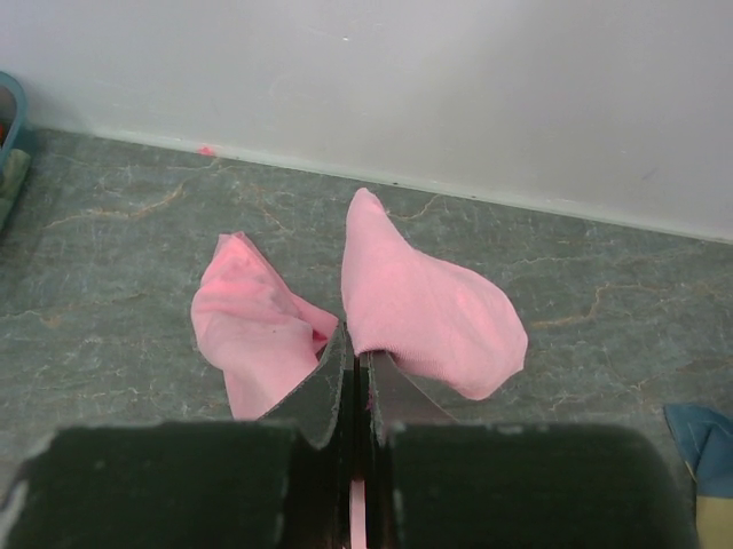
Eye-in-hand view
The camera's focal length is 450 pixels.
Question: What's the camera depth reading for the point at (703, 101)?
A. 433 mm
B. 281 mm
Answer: A. 433 mm

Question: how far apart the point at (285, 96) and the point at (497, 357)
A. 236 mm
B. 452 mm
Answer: B. 452 mm

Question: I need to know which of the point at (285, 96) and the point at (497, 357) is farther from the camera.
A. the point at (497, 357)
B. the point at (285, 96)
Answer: B. the point at (285, 96)

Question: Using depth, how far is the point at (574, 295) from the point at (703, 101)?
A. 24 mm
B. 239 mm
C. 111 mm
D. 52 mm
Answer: B. 239 mm

